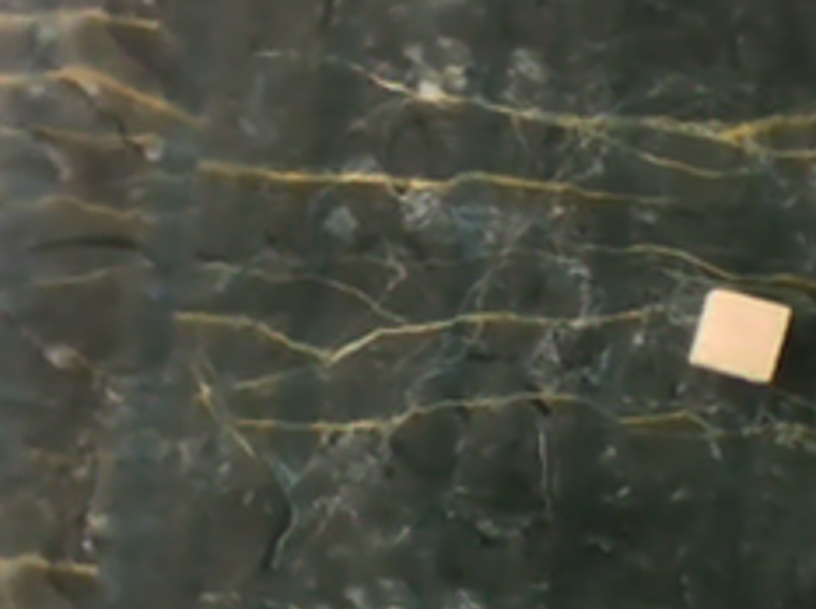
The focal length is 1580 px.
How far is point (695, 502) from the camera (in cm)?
42.4
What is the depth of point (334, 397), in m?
0.42
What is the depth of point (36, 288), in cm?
42.1
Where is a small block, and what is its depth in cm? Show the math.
Location: (744, 320)
Opposite edges: (698, 323), (779, 348)
Span in the image = sqrt((779 - 698)^2 + (348 - 323)^2) = 85 px
Actual span: about 2.2 cm
Depth = focal length * actual span / span in the image = 1580 * 2.2 / 85 = 40.9 cm
